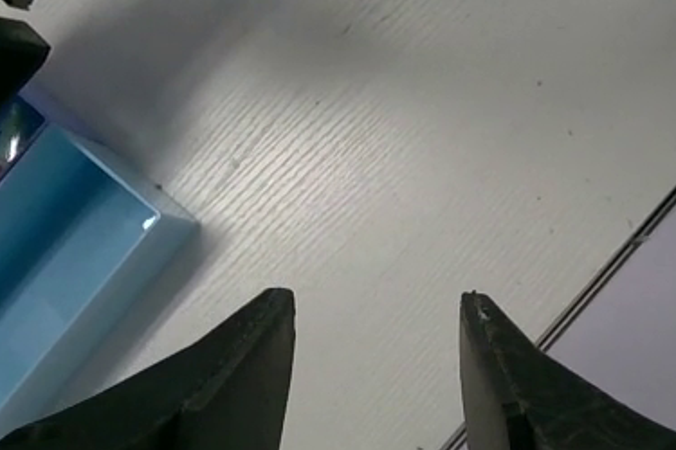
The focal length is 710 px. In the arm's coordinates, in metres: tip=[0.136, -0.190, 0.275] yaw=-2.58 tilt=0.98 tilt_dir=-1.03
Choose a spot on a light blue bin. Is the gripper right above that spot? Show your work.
Light blue bin: at (13, 301)
Going straight down, the gripper lands at: (377, 300)
Error right in the image ≈ -0.213 m
Error up in the image ≈ -0.002 m
Image right, in the arm's axes = (cos(yaw), sin(yaw)) = (cos(-2.58), sin(-2.58)) = (-0.846, -0.533)
Image up, in the arm's axes = (-sin(yaw), cos(yaw)) = (0.533, -0.846)
Move = error right * image right + error up * image up = -0.213 * (-0.846, -0.533) + (-0.002) * (0.533, -0.846) = (0.179, 0.115) m
New position = tip + move = (0.136, -0.190) + (0.179, 0.115) = (0.315, -0.075) m
Distance to move = sqrt(0.179^2 + 0.115^2) = 0.213 m
Lined up (within 0.02 m)? 0.213 >= 0.02, so no
